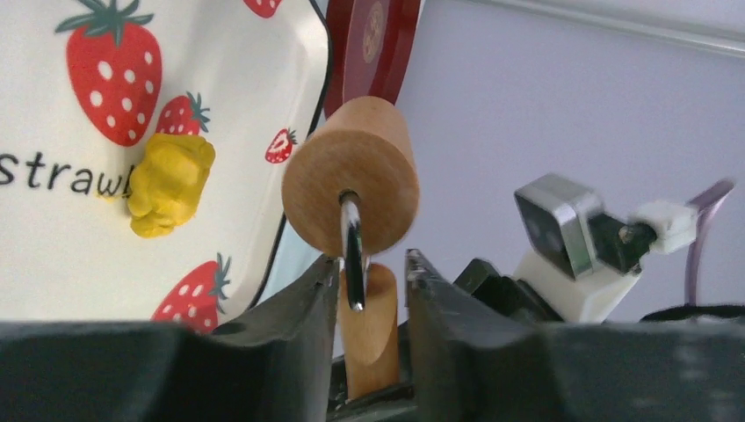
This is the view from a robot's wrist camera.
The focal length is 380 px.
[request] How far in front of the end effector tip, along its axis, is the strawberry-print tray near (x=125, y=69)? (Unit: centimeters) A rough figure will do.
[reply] 7
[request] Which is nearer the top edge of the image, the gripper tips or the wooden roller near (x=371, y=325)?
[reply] the gripper tips
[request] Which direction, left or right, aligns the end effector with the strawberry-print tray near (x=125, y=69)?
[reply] left
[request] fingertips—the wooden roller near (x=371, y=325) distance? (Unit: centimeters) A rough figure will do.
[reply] 3
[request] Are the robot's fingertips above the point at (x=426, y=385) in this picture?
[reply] yes
